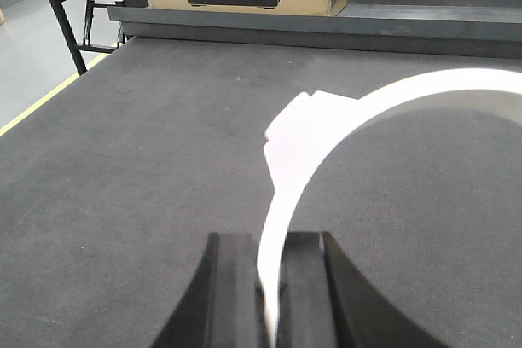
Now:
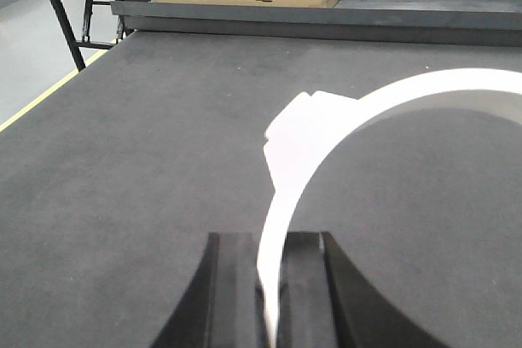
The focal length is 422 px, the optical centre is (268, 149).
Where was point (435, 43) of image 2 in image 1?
[445, 55]
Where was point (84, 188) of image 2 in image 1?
[70, 211]
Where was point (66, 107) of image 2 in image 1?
[58, 120]
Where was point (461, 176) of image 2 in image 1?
[474, 206]
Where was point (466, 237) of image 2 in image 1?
[479, 278]
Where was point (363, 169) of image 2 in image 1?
[367, 195]
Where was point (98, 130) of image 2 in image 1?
[88, 145]
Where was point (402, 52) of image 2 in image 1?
[410, 64]
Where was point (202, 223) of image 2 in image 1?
[192, 254]
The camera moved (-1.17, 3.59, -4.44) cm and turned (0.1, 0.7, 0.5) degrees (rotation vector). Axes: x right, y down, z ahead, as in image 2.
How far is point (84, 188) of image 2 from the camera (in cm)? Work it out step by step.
Match in image 1: (70, 211)
Lens distortion: small
Corrected for the turn = (70, 211) rotated by (-0.1, -0.7, -0.5) degrees = (64, 214)
Parallax in y = 214 - 188 = 26 px
Pixels from centre = 214 - 149 = 65 px
Depth = (focal length · move down - pixels from centre · move ahead) / parallax = (422 · 3.59 - 65 · (-4.44)) / 26 = (1514.98 - (-288.6)) / 26 = 1803.58 / 26 = 69.4 cm
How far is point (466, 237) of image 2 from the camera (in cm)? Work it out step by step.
Match in image 1: (479, 278)
Lens distortion: small
Corrected for the turn = (479, 278) rotated by (-0.1, -0.7, -0.5) degrees = (474, 276)
Parallax in y = 276 - 237 = 39 px
Pixels from centre = 276 - 149 = 127 px
Depth = (focal length · move down - pixels from centre · move ahead) / parallax = (422 · 3.59 - 127 · (-4.44)) / 39 = (1514.98 - (-563.88)) / 39 = 2078.86 / 39 = 53.3 cm
